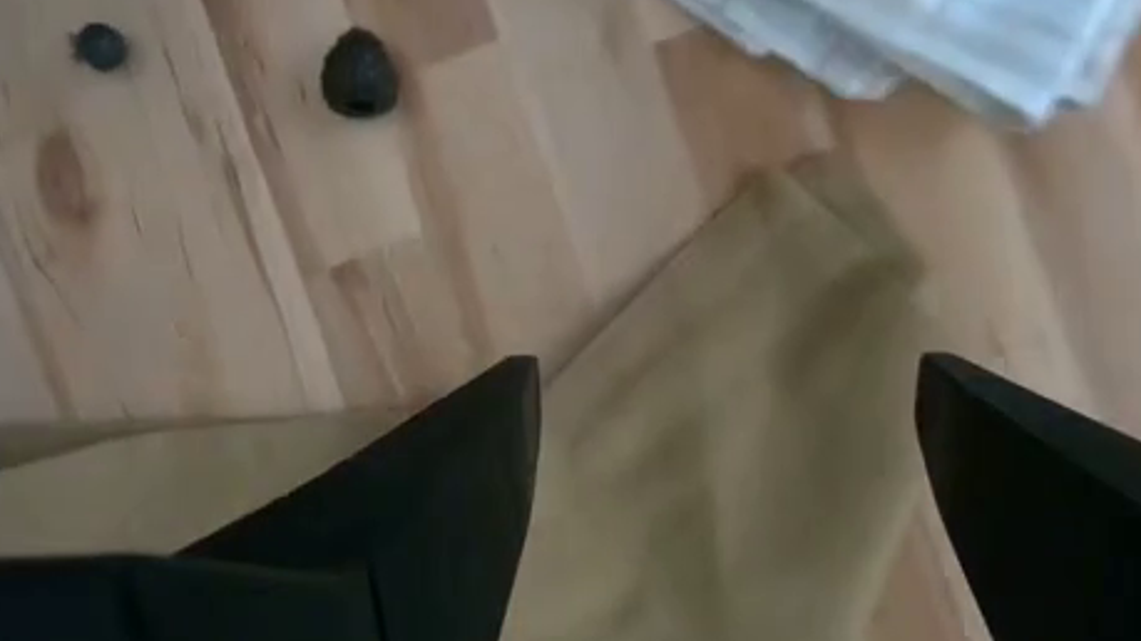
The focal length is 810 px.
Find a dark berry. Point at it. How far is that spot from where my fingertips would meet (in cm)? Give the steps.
Where the fingertips would meet: pixel (741, 387), depth ≈ 10.9 cm
Dark berry: pixel (356, 73), depth ≈ 24.2 cm
Ahead = object depth − fingertip depth = 24.2 − 10.9 = 13.3 cm
Right of the fingertips ≈ -10.2 cm
Down from the fingertips ≈ -7.1 cm
Straight-line distance = √(ahead² + right² + down²) = √(13.3² + (-10.2)² + (-7.1)²) = 18.2 cm
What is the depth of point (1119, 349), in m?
0.25
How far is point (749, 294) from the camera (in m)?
0.25
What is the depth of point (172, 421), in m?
0.27
